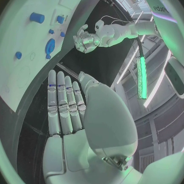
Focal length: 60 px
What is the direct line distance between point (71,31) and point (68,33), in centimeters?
4.6cm
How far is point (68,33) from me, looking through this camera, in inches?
12.5in
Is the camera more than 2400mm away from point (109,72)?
No
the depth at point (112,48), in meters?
1.099m
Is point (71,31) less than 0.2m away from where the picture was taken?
No
